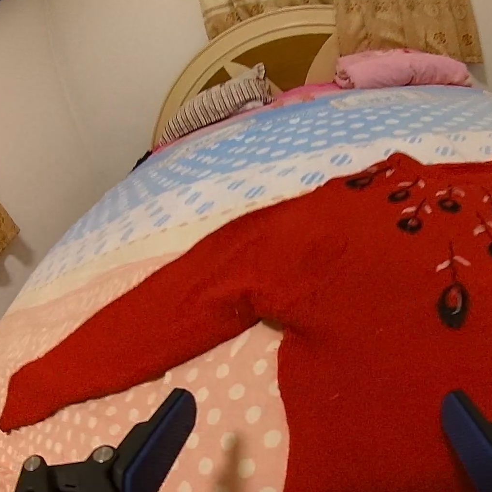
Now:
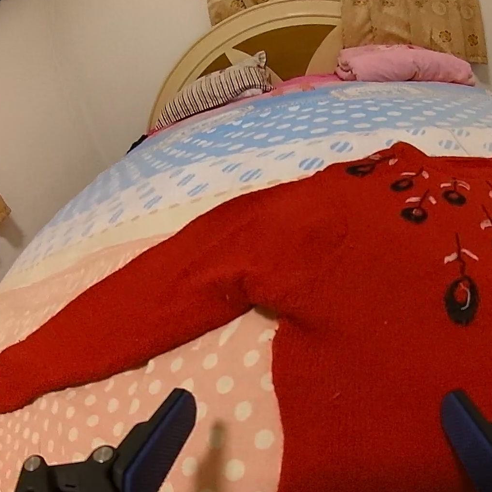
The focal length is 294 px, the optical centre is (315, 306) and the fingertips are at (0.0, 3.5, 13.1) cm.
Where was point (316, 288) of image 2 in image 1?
[317, 299]
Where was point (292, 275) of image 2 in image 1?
[295, 288]
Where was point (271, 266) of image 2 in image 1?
[276, 280]
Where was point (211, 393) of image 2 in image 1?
[224, 399]
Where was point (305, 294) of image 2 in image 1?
[308, 306]
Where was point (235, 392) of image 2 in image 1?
[246, 398]
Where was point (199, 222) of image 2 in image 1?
[208, 240]
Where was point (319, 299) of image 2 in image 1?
[320, 309]
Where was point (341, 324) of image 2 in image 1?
[340, 331]
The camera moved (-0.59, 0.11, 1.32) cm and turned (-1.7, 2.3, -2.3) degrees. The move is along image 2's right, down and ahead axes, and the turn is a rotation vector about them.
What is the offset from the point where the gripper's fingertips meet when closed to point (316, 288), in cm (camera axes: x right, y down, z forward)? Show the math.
Match in image 1: (317, 299)
Lens distortion: small
With the camera's turn undone = (317, 299) rotated by (1.7, -2.3, 2.3) degrees = (306, 290)
Disparity in x = 306 - 316 = -10 px
Pixels from centre = 306 - 315 = -9 px
Depth = (focal length · move right - pixels from centre · move ahead) / disparity = (294 · (-0.59) - (-9) · 1.32) / (-10) = (-173.46 - (-11.88)) / (-10) = -161.58 / (-10) = 16.2 cm
Right of the camera = (x - centre x) · depth / focal length = (316 - 315) · 16.2 / 294 = 0.1 cm
Down from the camera = (y - centre y) · depth / focal length = (288 - 306) · 16.2 / 294 = -1.0 cm
Offset = (right, down, depth) - fingertips = (0.1, -1.0, 16.2) - (0.0, 3.5, 13.1) = (0.1, -4.5, 3.1) cm
If I closed now, would that point be between the fingertips? no
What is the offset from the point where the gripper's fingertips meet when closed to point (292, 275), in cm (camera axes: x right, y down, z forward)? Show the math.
Match in image 1: (295, 288)
Lens distortion: small
With the camera's turn undone = (295, 288) rotated by (1.7, -2.3, 2.3) degrees = (284, 278)
Disparity in x = 284 - 292 = -8 px, too small to triangulate
Depth by eye ≈ 16.6 cm
Right of the camera = (x - centre x) · depth / focal length = (292 - 315) · 16.6 / 294 = -1.3 cm
Down from the camera = (y - centre y) · depth / focal length = (275 - 306) · 16.6 / 294 = -1.8 cm
Offset = (right, down, depth) - fingertips = (-1.3, -1.8, 16.6) - (0.0, 3.5, 13.1) = (-1.3, -5.3, 3.5) cm
If I closed now, would that point be between the fingertips? no
